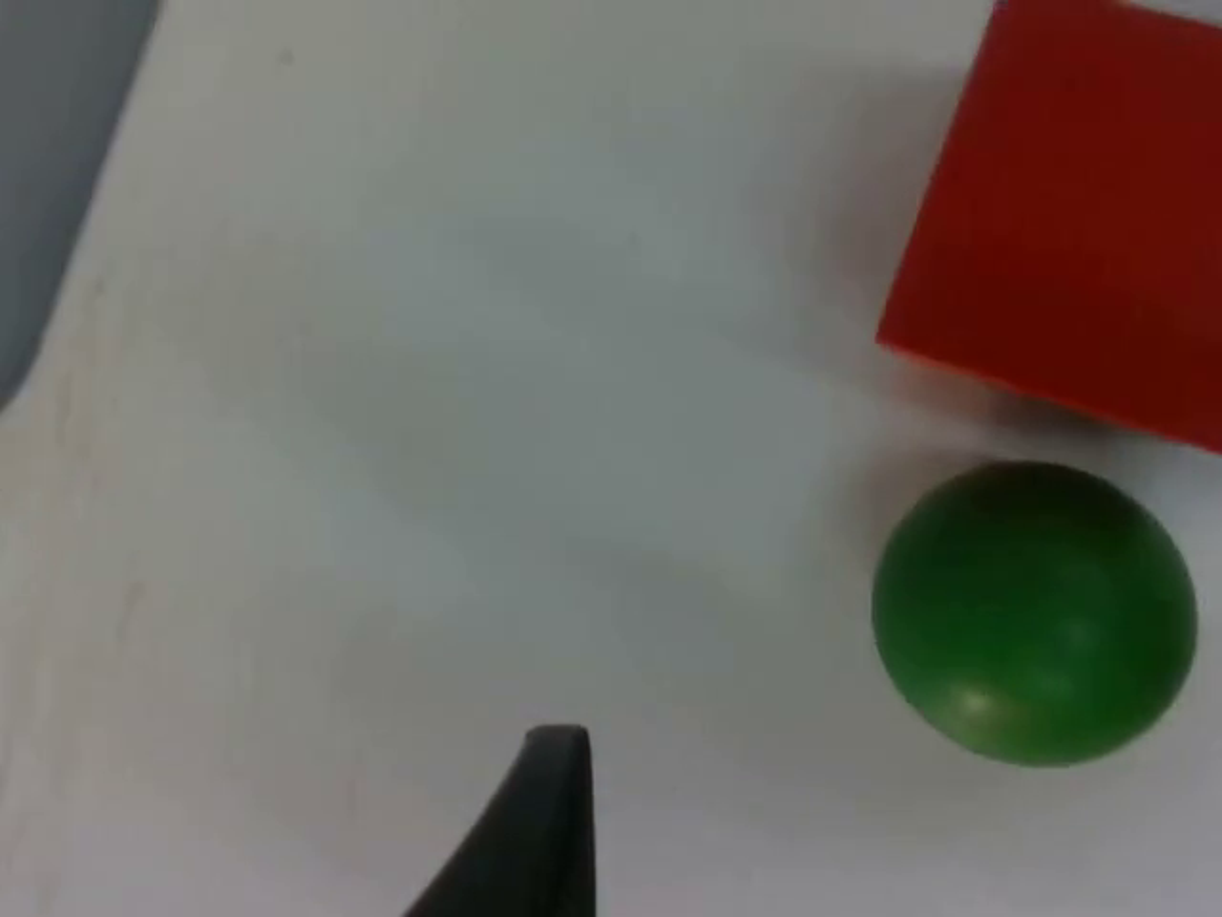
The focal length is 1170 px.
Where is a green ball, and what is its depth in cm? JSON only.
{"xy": [1033, 614], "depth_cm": 16.0}
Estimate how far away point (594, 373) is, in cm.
21.9
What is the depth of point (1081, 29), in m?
0.15
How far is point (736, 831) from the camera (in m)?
0.21
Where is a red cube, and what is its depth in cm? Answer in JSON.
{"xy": [1068, 209], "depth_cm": 15.0}
